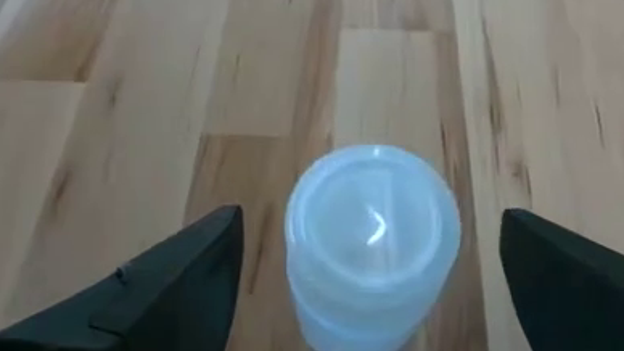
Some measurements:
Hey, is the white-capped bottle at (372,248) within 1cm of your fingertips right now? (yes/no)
No
